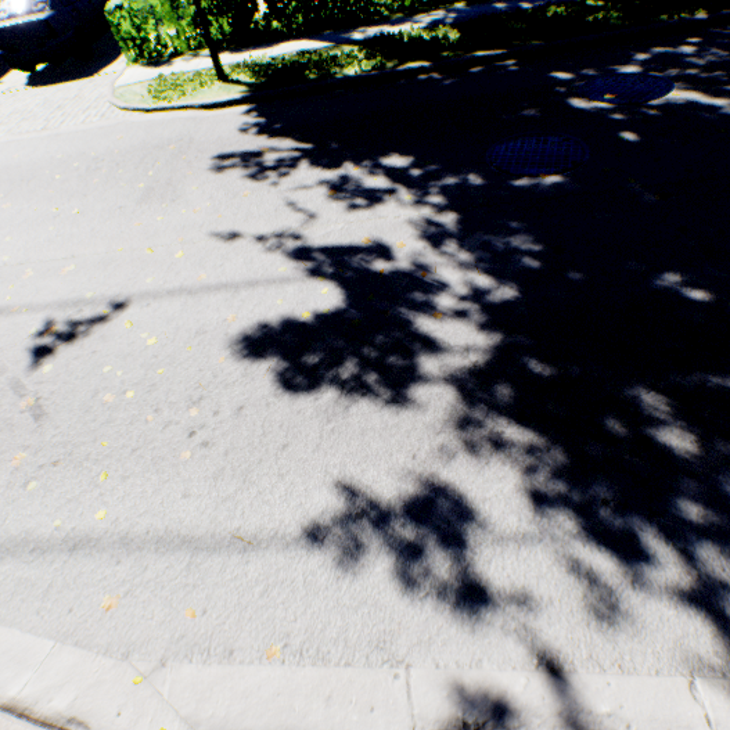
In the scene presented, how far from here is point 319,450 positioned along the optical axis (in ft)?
10.6

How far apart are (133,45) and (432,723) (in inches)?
547

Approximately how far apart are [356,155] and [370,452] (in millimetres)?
4667

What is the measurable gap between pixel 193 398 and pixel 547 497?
2.82 meters

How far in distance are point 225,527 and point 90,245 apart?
15.0ft

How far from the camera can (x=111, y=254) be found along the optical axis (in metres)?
5.42

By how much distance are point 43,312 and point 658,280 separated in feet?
20.2

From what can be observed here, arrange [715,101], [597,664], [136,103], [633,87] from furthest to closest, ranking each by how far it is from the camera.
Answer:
[136,103] → [633,87] → [715,101] → [597,664]

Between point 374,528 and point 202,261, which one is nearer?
point 374,528

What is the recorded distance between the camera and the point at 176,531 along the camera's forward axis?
2950mm

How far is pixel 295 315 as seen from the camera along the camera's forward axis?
4.23 m

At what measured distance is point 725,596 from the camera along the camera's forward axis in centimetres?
235

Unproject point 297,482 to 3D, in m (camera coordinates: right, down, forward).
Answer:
(-0.48, 0.84, 3.08)

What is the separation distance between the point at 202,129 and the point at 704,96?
7.39 metres

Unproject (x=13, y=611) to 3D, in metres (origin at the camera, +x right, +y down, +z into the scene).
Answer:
(-2.28, 1.60, 2.72)

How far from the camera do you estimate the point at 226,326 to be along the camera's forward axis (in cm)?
426

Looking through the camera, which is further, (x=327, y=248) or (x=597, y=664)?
(x=327, y=248)

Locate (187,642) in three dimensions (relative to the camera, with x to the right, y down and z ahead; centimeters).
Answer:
(-104, 162, 250)

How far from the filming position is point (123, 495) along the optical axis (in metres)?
3.18

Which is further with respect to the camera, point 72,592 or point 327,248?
point 327,248

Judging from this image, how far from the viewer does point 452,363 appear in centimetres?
361

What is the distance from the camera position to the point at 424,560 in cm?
265

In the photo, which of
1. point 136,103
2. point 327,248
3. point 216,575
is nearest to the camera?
point 216,575
